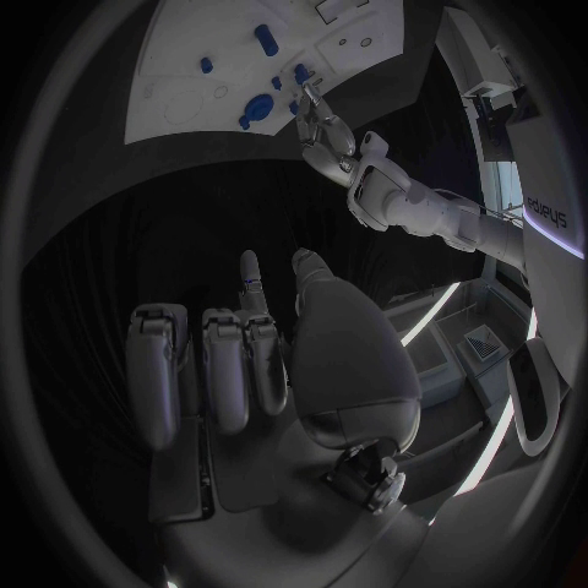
depth of pixel <221, 125>
Measure in centimetres. No need to be exact. Format: JSON Answer: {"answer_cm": 25}
depth of pixel <425, 376>
Measure in centimetres. No need to be exact. Format: JSON Answer: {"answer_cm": 153}
depth of pixel <238, 148>
Measure in centimetres. No need to be exact. Format: JSON Answer: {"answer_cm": 38}
